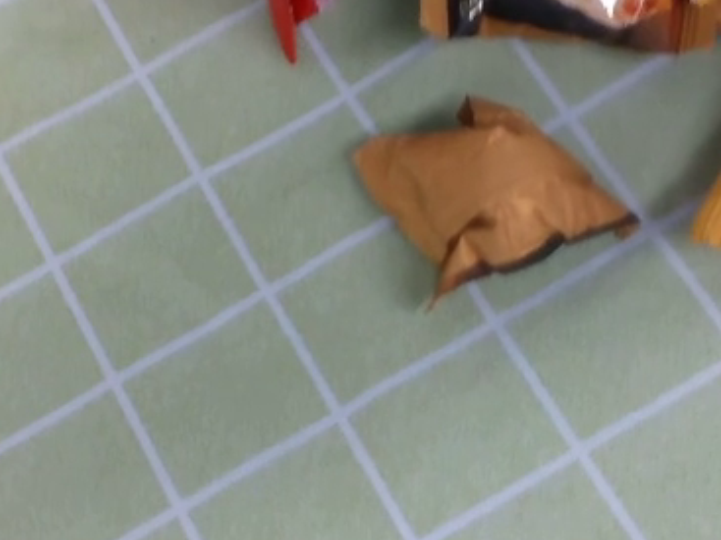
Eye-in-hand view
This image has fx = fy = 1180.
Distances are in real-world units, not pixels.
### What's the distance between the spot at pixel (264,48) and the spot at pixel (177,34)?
It comes to 3 cm.

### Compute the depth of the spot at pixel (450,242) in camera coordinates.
30 cm, roughly.

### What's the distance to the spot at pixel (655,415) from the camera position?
Approximately 30 cm.

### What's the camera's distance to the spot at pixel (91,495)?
31 cm or so.

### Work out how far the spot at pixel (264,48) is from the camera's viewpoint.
Depth: 35 cm.

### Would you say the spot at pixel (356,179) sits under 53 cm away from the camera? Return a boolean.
True

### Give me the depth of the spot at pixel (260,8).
About 36 cm.

